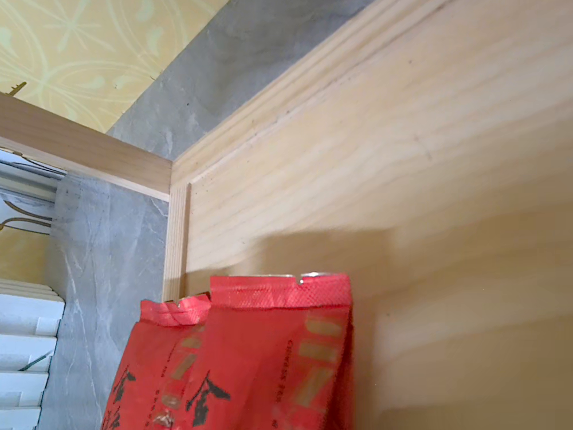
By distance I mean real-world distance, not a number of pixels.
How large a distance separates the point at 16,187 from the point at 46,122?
0.454m

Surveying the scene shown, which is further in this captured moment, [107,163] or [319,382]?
[107,163]

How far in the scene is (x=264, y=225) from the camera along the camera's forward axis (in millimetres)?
152

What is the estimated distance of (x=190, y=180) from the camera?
198 mm

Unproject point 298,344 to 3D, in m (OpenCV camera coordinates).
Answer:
(0.003, 0.033, 0.102)

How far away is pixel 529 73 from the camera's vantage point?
99 millimetres

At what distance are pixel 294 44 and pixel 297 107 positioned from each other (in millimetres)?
68

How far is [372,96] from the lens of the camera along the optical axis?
5.11 inches

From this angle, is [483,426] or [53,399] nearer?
[483,426]

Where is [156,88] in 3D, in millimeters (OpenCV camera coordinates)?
(-110, -98, 332)

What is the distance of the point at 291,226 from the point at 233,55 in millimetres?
146

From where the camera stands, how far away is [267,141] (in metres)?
0.163

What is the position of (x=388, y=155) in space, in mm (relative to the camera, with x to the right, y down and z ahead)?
(30, -16, 120)

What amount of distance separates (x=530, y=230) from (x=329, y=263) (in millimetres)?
54

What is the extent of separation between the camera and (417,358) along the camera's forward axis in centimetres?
9.7

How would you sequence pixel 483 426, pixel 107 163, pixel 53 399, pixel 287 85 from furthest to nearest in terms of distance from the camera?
1. pixel 53 399
2. pixel 107 163
3. pixel 287 85
4. pixel 483 426

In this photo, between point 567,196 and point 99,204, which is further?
point 99,204

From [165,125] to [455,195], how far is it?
247 millimetres

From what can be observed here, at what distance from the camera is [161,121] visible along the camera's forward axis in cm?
30.7

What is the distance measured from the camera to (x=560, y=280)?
8.2 centimetres

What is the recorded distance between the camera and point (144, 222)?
0.288 metres

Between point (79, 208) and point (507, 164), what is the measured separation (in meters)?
0.436

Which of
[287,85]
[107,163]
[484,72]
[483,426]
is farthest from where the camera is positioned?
[107,163]
